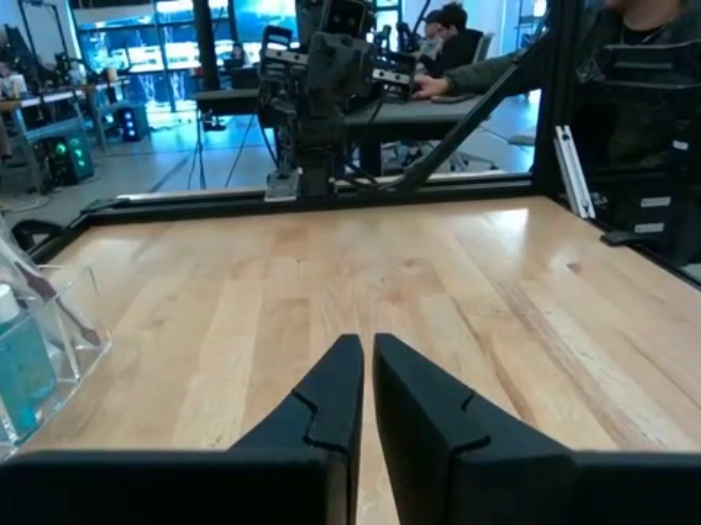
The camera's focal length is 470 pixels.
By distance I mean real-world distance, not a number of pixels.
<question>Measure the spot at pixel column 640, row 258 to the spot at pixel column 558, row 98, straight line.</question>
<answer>0.307 m</answer>
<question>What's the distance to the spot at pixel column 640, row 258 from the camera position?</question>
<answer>0.509 m</answer>
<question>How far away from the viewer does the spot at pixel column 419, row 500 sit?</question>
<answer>0.073 m</answer>
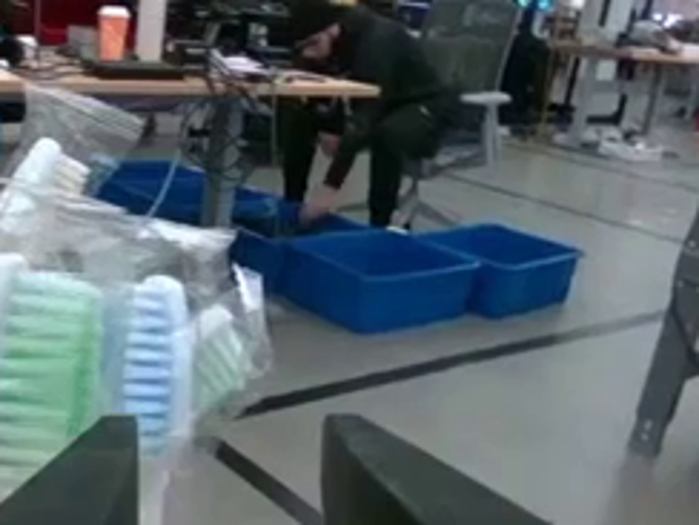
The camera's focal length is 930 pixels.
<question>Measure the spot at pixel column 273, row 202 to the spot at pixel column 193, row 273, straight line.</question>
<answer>3.249 m</answer>
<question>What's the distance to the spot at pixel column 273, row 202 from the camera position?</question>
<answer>3.383 m</answer>
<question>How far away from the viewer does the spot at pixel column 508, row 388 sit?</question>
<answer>2.812 m</answer>
